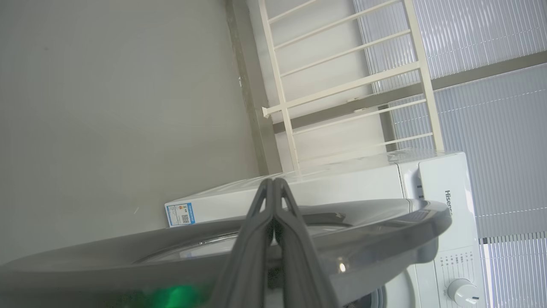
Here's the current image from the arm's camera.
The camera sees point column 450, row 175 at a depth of 39.1 cm.
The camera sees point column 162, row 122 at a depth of 85.3 cm.
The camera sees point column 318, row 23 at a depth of 126.6 cm.
